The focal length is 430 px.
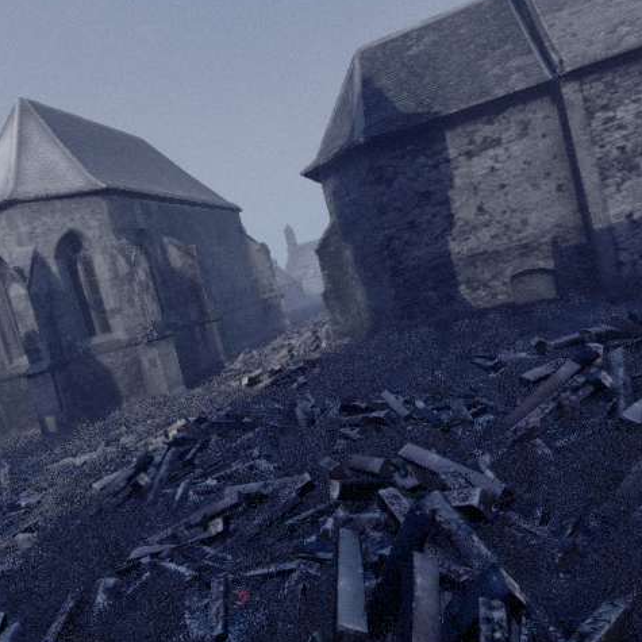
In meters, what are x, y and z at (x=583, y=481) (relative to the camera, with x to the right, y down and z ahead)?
(2.64, 1.59, 4.49)

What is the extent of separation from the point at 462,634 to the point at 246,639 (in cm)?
187

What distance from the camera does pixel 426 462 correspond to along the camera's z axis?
5462 millimetres

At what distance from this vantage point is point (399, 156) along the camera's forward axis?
1451cm

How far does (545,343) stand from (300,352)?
353 inches

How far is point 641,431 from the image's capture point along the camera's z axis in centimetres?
486

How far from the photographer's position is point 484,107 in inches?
532

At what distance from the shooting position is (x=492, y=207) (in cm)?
1401

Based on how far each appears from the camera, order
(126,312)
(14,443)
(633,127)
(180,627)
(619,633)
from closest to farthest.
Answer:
(619,633) → (180,627) → (633,127) → (14,443) → (126,312)

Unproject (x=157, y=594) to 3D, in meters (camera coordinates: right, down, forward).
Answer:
(-1.55, 2.56, 4.32)

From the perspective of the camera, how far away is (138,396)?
15.0 m

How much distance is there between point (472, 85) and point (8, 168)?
1561 centimetres

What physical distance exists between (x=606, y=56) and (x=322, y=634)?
588 inches

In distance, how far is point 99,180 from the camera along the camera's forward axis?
14739 mm

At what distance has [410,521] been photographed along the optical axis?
3.96m

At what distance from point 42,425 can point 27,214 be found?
21.3 feet

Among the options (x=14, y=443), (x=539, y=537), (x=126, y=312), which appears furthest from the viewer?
(x=126, y=312)

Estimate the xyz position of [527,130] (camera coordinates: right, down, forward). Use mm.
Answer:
(6572, -6094, 13304)

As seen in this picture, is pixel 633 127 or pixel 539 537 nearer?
pixel 539 537

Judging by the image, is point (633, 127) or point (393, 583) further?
point (633, 127)

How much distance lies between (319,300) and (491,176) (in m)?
37.9

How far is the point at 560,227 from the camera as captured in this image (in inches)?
538

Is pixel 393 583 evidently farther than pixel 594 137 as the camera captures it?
No
